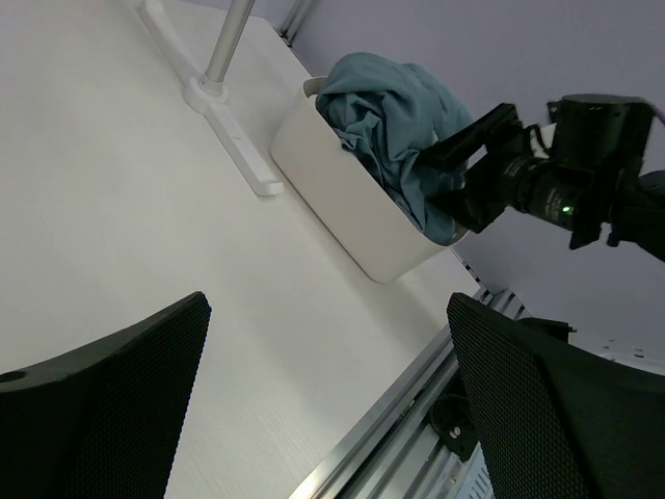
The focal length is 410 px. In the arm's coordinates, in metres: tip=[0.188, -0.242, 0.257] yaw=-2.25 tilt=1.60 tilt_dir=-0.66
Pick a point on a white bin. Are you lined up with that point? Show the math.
White bin: at (370, 226)
Where the gripper would land if lowered straight down: (150, 461)
Offset right in the image ≈ 0.169 m
Offset up in the image ≈ 0.286 m
Image right, in the arm's axes = (cos(yaw), sin(yaw)) = (cos(-2.25), sin(-2.25)) = (-0.628, -0.778)
Image up, in the arm's axes = (-sin(yaw), cos(yaw)) = (0.778, -0.628)
Move = offset right × image right + offset up × image up = 0.169 × (-0.628, -0.778) + 0.286 × (0.778, -0.628) = (0.116, -0.311) m
Goal = tip + move = (0.188, -0.242) + (0.116, -0.311) = (0.304, -0.553) m
Distance to move = √(0.116² + (-0.311)²) = 0.332 m
Lined up (within 0.02 m)? 0.332 ≥ 0.02, so no
